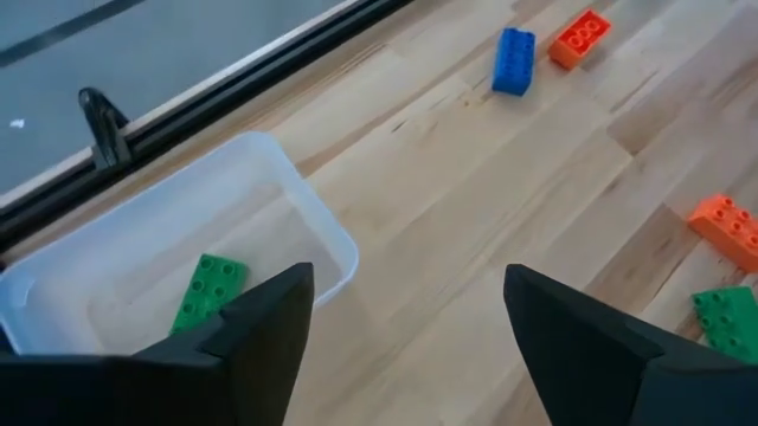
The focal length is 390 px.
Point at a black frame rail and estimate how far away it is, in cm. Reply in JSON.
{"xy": [124, 152], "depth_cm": 30.1}
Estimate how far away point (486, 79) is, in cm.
37.6
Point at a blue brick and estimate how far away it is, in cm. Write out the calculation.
Position in the image: (514, 60)
Endpoints: (495, 59), (533, 64)
Span in the image = √((533 − 495)² + (64 − 59)²) = 38 px
True span ≈ 3.5 cm
Depth = focal length × true span ÷ span in the image = 390 × 3.5 ÷ 38 = 35.9 cm
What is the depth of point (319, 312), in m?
0.287
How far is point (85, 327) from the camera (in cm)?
26.5
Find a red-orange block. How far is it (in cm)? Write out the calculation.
Position in the image: (588, 30)
Endpoints: (568, 27), (590, 49)
Span in the image = √((590 − 568)² + (49 − 27)²) = 31 px
True span ≈ 3.1 cm
Depth = focal length × true span ÷ span in the image = 390 × 3.1 ÷ 31 = 39.0 cm
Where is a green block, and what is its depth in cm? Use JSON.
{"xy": [219, 276], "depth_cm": 27.2}
